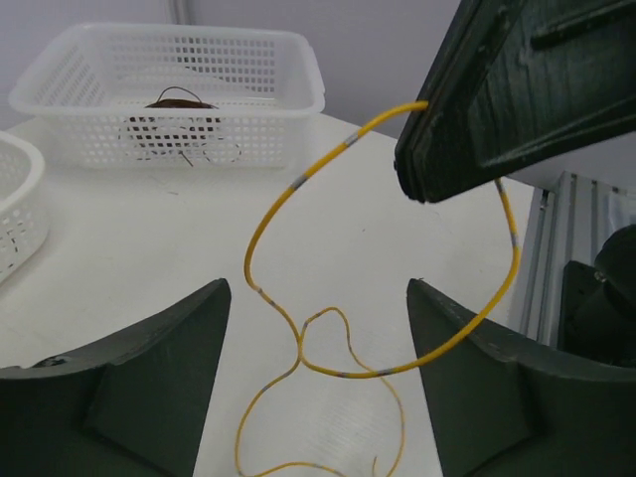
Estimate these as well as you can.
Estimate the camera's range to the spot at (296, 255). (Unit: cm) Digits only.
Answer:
43.3
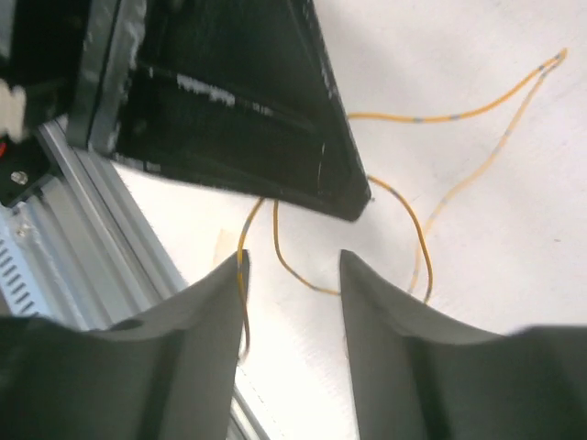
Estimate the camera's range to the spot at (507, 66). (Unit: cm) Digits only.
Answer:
29.0
